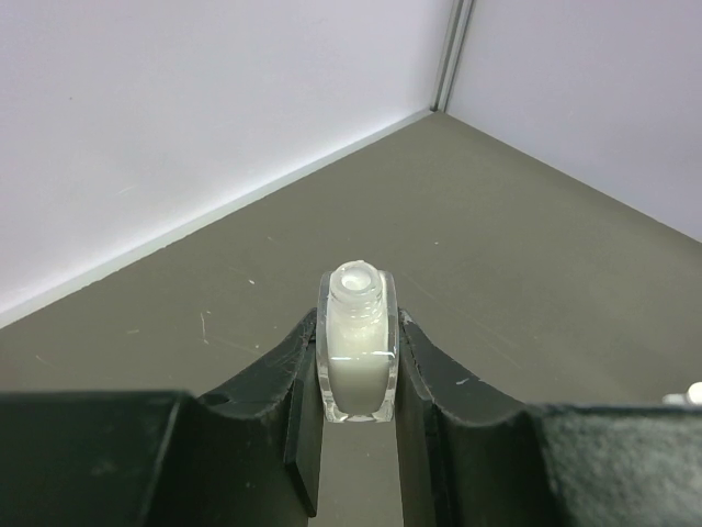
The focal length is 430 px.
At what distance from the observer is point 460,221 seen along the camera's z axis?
0.628 meters

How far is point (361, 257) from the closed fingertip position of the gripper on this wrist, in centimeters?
41.1

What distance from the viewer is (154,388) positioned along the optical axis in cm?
41.4

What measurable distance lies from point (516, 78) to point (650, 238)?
35.2cm

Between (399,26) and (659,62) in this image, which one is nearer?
(659,62)

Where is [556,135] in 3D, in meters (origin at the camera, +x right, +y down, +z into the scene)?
(0.352, -0.226, 0.748)

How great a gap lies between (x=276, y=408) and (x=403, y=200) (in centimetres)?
59.8

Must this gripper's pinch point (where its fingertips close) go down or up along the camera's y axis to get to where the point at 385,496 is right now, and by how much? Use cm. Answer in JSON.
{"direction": "down", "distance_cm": 18.1}

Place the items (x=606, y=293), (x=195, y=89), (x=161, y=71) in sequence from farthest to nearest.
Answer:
(x=606, y=293) > (x=195, y=89) > (x=161, y=71)

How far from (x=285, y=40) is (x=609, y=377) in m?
0.560

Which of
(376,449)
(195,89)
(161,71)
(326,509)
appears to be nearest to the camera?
(326,509)

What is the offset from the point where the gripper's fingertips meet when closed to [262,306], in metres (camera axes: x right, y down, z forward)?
(-0.108, 0.030, 0.341)

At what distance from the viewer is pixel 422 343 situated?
0.113 m

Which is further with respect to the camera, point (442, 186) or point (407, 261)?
point (442, 186)

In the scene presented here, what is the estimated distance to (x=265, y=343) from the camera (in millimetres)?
459

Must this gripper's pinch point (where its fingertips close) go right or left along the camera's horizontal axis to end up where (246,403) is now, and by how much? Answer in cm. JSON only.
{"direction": "left", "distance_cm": 2.0}

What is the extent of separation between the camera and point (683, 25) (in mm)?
563

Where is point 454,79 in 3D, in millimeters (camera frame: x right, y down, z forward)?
(194, -365, 843)

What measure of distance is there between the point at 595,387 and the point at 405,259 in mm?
260

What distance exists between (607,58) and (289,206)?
20.82 inches

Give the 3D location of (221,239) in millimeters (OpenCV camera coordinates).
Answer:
(-176, -32, 557)

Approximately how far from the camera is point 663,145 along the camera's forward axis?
2.101ft

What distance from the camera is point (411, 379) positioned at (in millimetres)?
89

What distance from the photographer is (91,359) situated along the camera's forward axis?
1.404 feet

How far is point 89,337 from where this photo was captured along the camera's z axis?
444mm

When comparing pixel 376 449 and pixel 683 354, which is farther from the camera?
pixel 683 354

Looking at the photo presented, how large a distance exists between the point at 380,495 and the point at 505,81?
712 mm
